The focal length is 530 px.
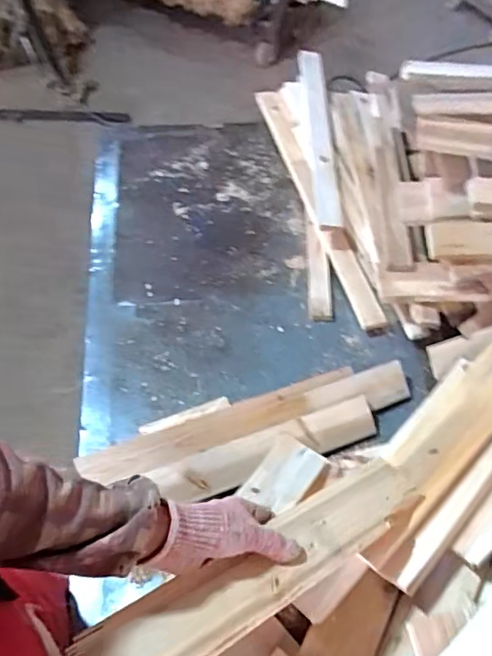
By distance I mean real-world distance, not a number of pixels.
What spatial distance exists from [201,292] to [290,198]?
0.274 meters

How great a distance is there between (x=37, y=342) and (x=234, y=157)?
2.940 feet

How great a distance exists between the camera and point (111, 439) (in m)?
0.754

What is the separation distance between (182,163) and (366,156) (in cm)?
36.3

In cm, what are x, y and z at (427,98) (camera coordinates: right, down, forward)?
(26.2, -31.6, 78.6)

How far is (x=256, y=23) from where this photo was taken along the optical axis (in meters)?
2.353

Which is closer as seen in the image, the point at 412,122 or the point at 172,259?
the point at 412,122

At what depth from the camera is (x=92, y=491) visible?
17.09 inches

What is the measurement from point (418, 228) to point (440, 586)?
527 millimetres

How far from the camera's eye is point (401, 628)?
545 mm

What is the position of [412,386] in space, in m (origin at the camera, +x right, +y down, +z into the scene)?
(0.267, 0.096, 0.808)

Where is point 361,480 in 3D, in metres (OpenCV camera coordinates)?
(0.135, 0.179, 0.582)

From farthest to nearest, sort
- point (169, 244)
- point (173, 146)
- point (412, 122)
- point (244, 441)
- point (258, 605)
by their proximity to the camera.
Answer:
point (173, 146) > point (169, 244) > point (412, 122) > point (244, 441) > point (258, 605)

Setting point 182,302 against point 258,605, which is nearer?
point 258,605

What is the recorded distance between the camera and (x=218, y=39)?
2561 mm

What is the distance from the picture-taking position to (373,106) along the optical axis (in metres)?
1.081

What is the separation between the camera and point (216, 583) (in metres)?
0.467

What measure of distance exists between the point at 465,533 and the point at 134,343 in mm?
556

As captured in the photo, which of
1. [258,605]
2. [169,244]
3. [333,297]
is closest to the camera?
[258,605]

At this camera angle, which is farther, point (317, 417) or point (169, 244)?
point (169, 244)

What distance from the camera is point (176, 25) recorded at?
2.673 metres

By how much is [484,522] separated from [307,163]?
747 millimetres

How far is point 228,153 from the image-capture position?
44.80 inches
